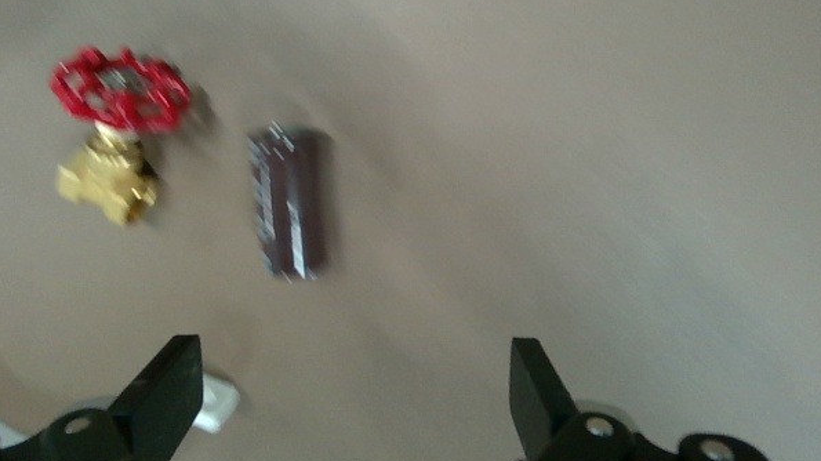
Input: Which side of the image has the dark brown cylindrical electrolytic capacitor in it, right or left?
Output: left
Input: If a detector's box slid from the red handle onto the dark brown cylindrical electrolytic capacitor by mistake, did it slide right or left?
Output: right
Input: Suppose the red handle were carried across to the other side of the gripper. Would the gripper then be to the right of it, as the camera sees it?
Output: no
